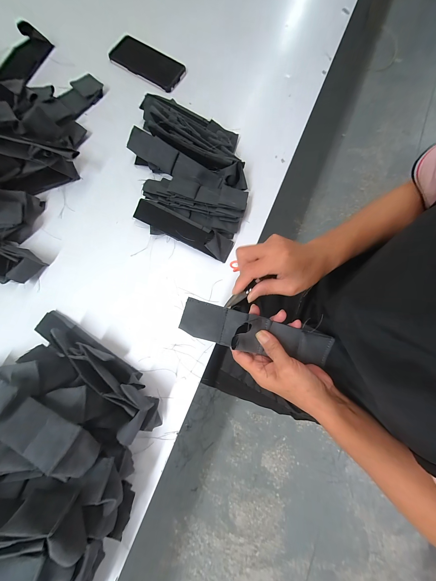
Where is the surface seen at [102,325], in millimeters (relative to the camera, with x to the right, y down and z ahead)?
(-210, 64, 385)

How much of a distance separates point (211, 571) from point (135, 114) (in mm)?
1806

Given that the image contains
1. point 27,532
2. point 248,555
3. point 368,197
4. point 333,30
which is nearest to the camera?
point 27,532

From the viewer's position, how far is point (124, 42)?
0.52 metres

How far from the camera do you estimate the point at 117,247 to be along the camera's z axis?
16.34 inches

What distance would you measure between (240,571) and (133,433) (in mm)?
1404

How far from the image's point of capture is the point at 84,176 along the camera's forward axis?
448 mm

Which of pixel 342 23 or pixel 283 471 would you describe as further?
pixel 283 471

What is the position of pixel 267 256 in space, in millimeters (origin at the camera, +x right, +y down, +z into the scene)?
(55, -37, 235)

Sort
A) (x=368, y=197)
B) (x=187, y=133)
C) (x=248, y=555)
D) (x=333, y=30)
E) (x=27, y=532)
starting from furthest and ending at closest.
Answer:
(x=368, y=197) → (x=248, y=555) → (x=333, y=30) → (x=187, y=133) → (x=27, y=532)

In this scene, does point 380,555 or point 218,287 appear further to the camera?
point 380,555

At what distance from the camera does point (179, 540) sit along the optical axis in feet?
3.32

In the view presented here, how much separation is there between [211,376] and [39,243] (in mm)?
450

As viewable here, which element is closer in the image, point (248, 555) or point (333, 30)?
point (333, 30)

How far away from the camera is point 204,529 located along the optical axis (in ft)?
3.37

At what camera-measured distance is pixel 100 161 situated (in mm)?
458

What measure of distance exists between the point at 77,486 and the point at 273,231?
127.6cm

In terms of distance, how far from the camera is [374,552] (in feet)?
3.63

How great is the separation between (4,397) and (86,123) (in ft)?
1.77

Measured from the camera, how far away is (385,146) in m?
1.41

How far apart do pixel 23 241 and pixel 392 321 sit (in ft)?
1.91

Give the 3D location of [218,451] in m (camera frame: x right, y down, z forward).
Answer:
(0.002, 0.812, 1.069)

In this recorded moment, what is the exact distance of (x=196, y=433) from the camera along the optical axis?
3.479 feet
